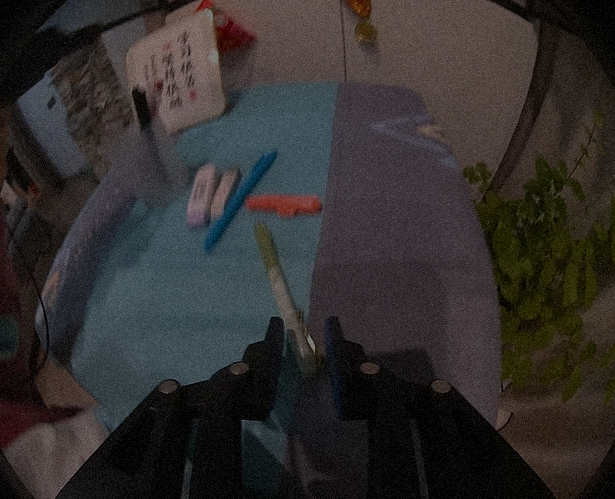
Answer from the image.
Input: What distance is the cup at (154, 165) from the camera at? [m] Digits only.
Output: 0.20
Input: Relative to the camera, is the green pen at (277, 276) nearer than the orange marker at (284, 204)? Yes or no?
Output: yes
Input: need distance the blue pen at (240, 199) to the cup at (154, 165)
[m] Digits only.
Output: 0.11
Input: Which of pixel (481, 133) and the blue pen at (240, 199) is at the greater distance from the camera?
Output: pixel (481, 133)
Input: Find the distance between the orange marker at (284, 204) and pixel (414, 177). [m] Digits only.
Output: 0.14
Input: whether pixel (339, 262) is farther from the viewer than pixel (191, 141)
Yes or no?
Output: no
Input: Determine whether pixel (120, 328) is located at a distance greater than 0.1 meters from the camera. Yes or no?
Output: yes
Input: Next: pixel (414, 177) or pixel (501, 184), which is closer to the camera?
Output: pixel (414, 177)
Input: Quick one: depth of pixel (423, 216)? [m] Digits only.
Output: 0.19
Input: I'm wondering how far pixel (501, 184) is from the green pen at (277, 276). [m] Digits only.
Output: 0.92
